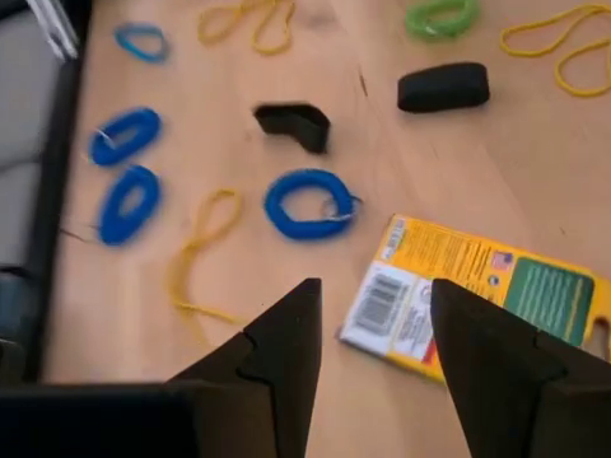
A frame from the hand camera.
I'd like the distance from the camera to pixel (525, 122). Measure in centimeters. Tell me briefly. Pixel (525, 122) sits 23.4 centimeters from the camera.
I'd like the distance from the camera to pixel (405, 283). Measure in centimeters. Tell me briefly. Pixel (405, 283) sits 19.9 centimeters from the camera.
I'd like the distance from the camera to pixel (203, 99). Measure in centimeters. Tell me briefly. Pixel (203, 99) sits 32.9 centimeters from the camera.
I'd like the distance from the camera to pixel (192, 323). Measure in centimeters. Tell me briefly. Pixel (192, 323) sits 23.6 centimeters from the camera.
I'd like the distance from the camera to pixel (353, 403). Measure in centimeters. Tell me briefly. Pixel (353, 403) sits 19.0 centimeters from the camera.
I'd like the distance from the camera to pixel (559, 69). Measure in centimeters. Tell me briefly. Pixel (559, 69) sits 24.4 centimeters from the camera.
